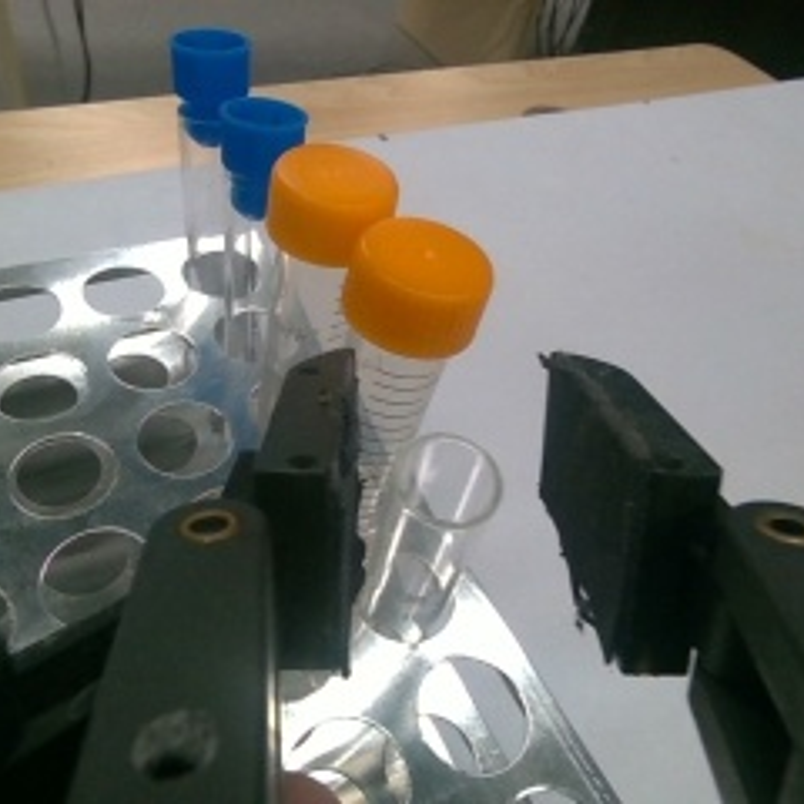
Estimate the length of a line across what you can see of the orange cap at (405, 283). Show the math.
Physical span ~ 1.9 cm
Edge pixels: (352, 266), (482, 309)
Apparent span = sqrt((482 - 352)**2 + (309 - 266)**2) = 137 px
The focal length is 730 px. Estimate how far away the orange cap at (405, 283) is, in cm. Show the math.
Distance from the camera = focal length * physical span / apparent span = 730 * 1.9 / 137 = 10.1 cm
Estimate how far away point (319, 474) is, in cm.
7.6
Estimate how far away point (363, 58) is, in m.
1.986
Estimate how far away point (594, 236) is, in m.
0.355
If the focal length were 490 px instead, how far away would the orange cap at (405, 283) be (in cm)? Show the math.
Distance from the camera = focal length * physical span / apparent span = 490 * 1.9 / 137 = 6.8 cm
